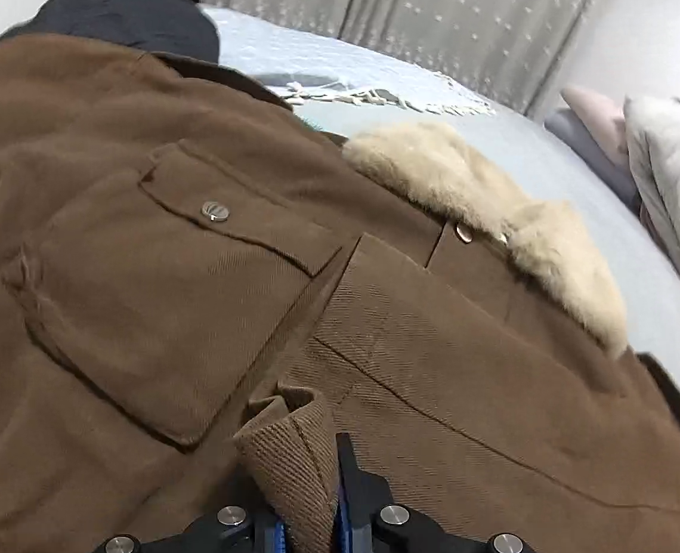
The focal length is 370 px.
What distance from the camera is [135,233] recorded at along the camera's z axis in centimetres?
14.0

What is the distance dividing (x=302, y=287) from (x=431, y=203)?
0.122 meters

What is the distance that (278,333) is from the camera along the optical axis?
5.33 inches

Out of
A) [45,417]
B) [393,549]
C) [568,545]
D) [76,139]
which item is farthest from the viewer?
[76,139]

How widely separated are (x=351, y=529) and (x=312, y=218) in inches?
6.01

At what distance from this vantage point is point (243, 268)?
14.6 centimetres

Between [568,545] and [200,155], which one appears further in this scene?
[200,155]

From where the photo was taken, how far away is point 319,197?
20.4 cm

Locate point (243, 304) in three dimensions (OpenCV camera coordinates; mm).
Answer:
(-37, 10, 136)

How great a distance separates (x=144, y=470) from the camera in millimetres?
87

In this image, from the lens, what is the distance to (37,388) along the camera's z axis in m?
0.086

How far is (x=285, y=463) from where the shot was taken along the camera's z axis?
75 millimetres

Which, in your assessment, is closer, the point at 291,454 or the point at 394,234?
the point at 291,454

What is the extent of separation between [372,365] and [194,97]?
0.219 metres

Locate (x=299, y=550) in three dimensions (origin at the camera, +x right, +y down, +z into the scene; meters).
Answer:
(-0.008, 0.062, 0.066)

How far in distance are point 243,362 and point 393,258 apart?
9.6cm

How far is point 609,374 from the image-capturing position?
0.191 meters

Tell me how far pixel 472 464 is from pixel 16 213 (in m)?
0.235

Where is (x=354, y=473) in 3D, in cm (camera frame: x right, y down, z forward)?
(0.4, 5.1, 8.5)

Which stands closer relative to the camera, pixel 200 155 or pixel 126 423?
pixel 126 423

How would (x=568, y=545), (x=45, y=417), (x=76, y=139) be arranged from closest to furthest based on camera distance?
(x=45, y=417)
(x=568, y=545)
(x=76, y=139)

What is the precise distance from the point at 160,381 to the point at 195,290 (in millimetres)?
39

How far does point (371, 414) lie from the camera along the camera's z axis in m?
0.129
